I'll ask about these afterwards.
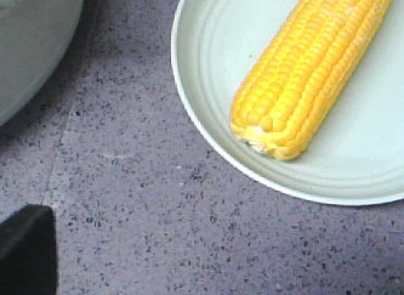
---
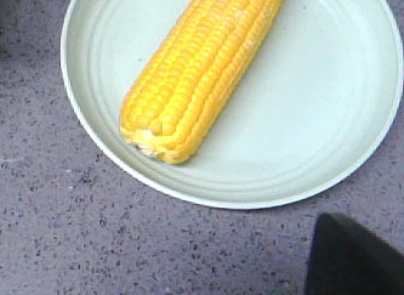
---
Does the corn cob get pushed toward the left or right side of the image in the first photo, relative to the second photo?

right

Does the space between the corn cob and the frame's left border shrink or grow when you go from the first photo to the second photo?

shrink

